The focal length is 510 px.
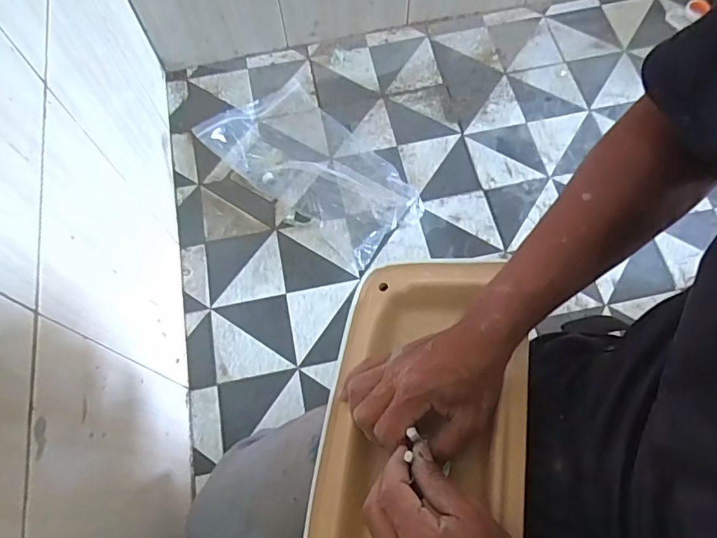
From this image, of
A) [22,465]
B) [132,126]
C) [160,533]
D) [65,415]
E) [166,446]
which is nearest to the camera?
[22,465]

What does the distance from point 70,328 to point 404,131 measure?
698mm

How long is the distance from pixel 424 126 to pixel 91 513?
81.9 centimetres

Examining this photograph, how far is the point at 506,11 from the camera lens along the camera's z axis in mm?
1100

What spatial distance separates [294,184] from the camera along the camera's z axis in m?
0.906

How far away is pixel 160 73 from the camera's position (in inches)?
40.25

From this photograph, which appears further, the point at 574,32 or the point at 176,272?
the point at 574,32

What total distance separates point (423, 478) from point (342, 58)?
35.69 inches

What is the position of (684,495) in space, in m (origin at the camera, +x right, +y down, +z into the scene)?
(0.187, 0.130, 0.291)

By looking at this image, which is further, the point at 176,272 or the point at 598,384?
the point at 176,272

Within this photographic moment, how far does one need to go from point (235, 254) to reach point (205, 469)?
35.1 cm

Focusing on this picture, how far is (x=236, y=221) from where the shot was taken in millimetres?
915

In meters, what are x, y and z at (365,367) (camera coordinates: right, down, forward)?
(0.006, 0.089, 0.454)

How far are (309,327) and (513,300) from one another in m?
0.468

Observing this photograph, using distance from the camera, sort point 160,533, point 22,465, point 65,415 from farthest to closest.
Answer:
point 160,533 → point 65,415 → point 22,465

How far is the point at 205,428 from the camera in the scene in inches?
29.81

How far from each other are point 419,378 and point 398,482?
0.254ft

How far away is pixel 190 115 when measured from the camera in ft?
3.374

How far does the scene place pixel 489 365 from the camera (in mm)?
400

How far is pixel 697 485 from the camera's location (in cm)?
28.2

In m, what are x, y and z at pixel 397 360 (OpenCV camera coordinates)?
(0.033, 0.078, 0.428)

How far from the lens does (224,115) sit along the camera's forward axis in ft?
3.090

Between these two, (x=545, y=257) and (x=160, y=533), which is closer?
(x=545, y=257)
